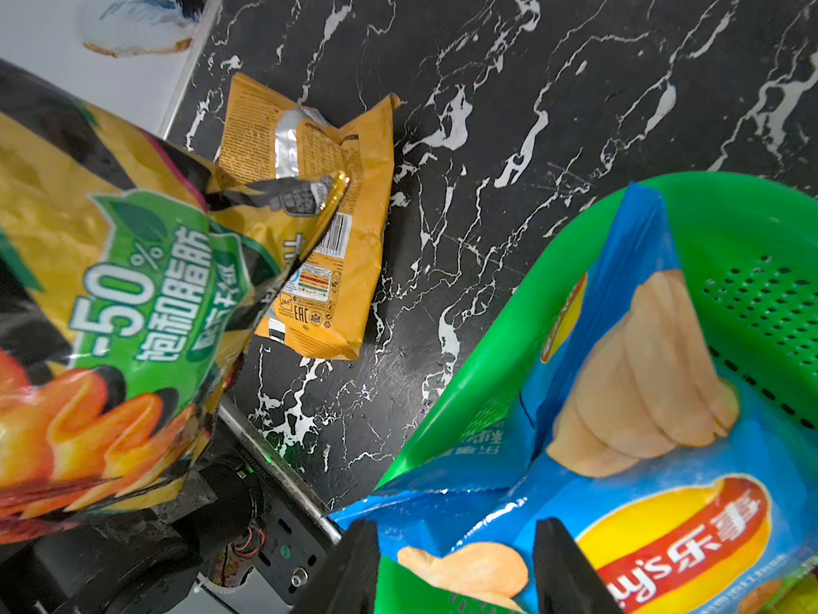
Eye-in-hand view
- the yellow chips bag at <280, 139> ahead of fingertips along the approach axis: 0.230 meters.
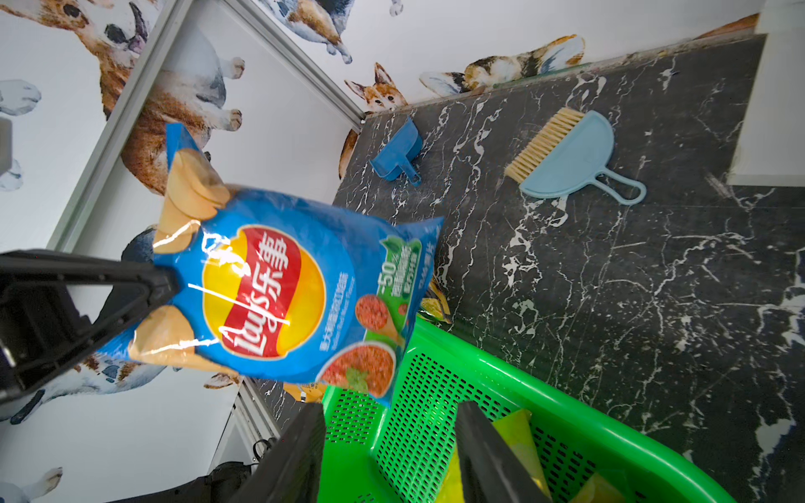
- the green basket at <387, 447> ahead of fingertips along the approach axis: 0.186 meters.
